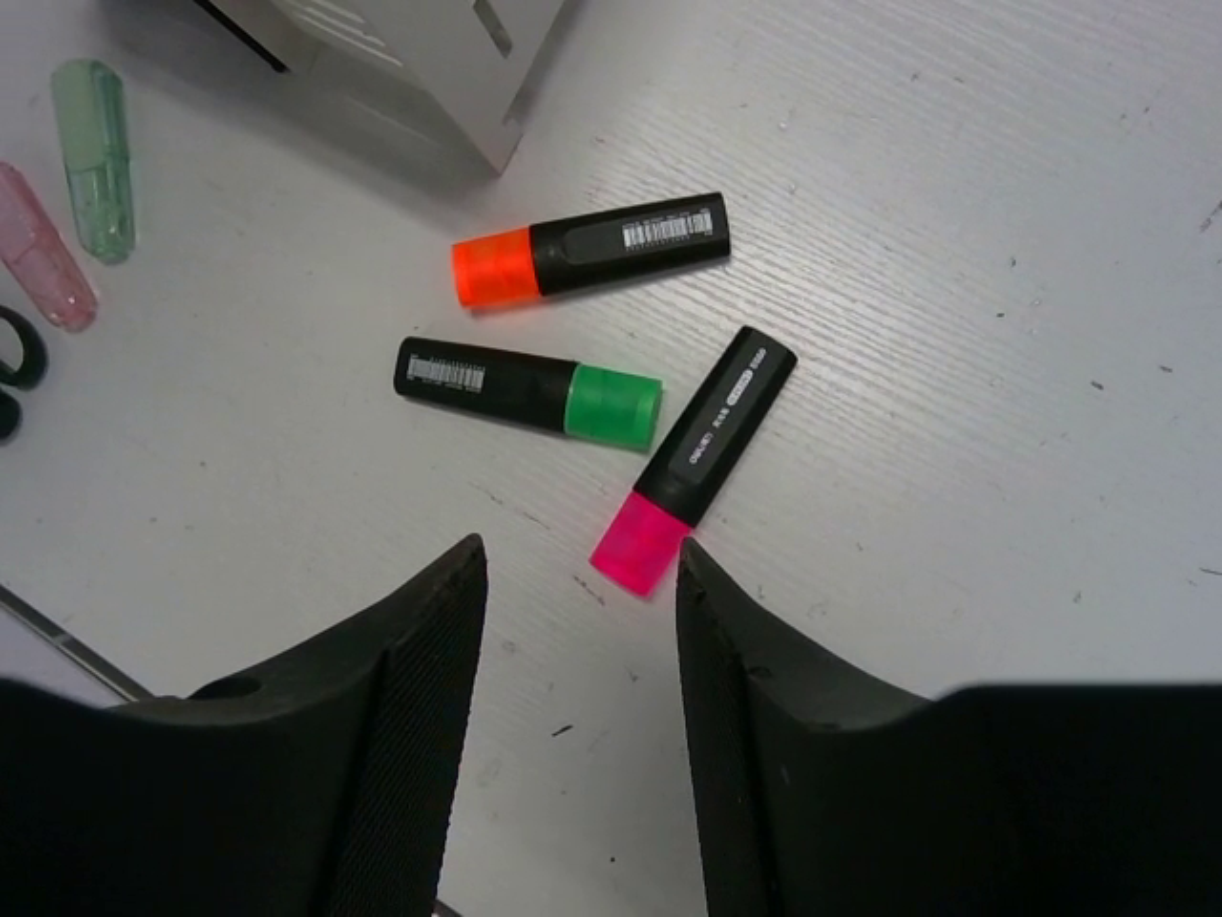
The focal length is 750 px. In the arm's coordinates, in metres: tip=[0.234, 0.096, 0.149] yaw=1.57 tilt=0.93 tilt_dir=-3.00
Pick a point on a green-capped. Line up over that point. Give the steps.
Green-capped: pixel (529, 388)
Where the gripper would land: (658, 525)
Gap right in the image ≈ -0.049 m
Gap up in the image ≈ 0.050 m
Image right, in the arm's axes = (cos(yaw), sin(yaw)) = (cos(1.57), sin(1.57)) = (0.001, 1.000)
Image up, in the arm's axes = (-sin(yaw), cos(yaw)) = (-1.000, 0.001)
Move = gap right × image right + gap up × image up = -0.049 × (0.001, 1.000) + 0.050 × (-1.000, 0.001) = (-0.050, -0.049) m
New position = tip + move = (0.234, 0.096) + (-0.050, -0.049) = (0.184, 0.047) m
Length of the move = √((-0.050)² + (-0.049)²) = 0.070 m
Lined up before moving (within 0.02 m)? 0.070 ≥ 0.02, so no
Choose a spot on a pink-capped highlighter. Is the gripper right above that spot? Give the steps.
Pink-capped highlighter: pixel (692, 457)
Where the gripper would land: (658, 525)
Gap right in the image ≈ 0.012 m
Gap up in the image ≈ 0.025 m
Image right, in the arm's axes = (cos(yaw), sin(yaw)) = (cos(1.57), sin(1.57)) = (0.001, 1.000)
Image up, in the arm's axes = (-sin(yaw), cos(yaw)) = (-1.000, 0.001)
Move = gap right × image right + gap up × image up = 0.012 × (0.001, 1.000) + 0.025 × (-1.000, 0.001) = (-0.025, 0.012) m
New position = tip + move = (0.234, 0.096) + (-0.025, 0.012) = (0.209, 0.108) m
Length of the move = √((-0.025)² + 0.012²) = 0.028 m
Lined up (within 0.02 m)? 0.028 ≥ 0.02, so no
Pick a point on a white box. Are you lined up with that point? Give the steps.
White box: pixel (403, 58)
Where the gripper would land: (658, 525)
Gap right in the image ≈ -0.066 m
Gap up in the image ≈ 0.136 m
Image right, in the arm's axes = (cos(yaw), sin(yaw)) = (cos(1.57), sin(1.57)) = (0.001, 1.000)
Image up, in the arm's axes = (-sin(yaw), cos(yaw)) = (-1.000, 0.001)
Move = gap right × image right + gap up × image up = -0.066 × (0.001, 1.000) + 0.136 × (-1.000, 0.001) = (-0.136, -0.066) m
New position = tip + move = (0.234, 0.096) + (-0.136, -0.066) = (0.098, 0.030) m
Length of the move = √((-0.136)² + (-0.066)²) = 0.151 m
Lined up (within 0.02 m)? 0.151 ≥ 0.02, so no
